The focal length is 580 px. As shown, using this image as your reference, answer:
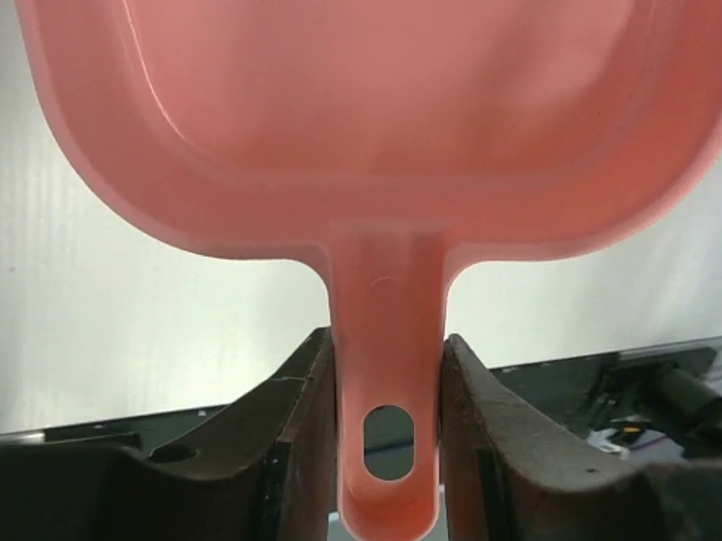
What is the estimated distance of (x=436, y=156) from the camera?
136 mm

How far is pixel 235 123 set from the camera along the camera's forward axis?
137mm

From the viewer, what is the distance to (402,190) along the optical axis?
0.133 meters

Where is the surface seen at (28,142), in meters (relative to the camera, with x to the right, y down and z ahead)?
(-0.137, -0.053, 0.242)

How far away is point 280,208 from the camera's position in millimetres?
131

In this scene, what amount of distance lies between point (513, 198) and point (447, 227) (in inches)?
0.73

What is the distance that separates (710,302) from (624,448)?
187mm

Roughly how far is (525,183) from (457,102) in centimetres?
2.4

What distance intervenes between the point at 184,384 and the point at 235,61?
0.794 feet

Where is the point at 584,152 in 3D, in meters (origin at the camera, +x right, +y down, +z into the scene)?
(0.051, -0.027, 0.130)

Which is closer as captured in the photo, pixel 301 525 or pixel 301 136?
pixel 301 525

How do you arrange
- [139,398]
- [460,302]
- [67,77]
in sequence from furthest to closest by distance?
[460,302] > [139,398] > [67,77]

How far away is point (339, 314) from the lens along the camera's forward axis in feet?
0.414

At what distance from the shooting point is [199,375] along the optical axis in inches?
13.20

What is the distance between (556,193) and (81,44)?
0.346 ft

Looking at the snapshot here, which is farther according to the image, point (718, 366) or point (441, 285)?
point (718, 366)

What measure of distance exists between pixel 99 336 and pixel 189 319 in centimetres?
4.5

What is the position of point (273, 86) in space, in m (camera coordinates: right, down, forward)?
(-0.020, -0.043, 0.135)

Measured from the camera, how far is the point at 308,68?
0.436ft

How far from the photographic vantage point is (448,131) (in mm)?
134

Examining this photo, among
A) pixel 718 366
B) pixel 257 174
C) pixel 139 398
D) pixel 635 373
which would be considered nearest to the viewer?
pixel 257 174

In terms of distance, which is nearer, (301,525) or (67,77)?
(301,525)

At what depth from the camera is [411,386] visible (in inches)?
5.07
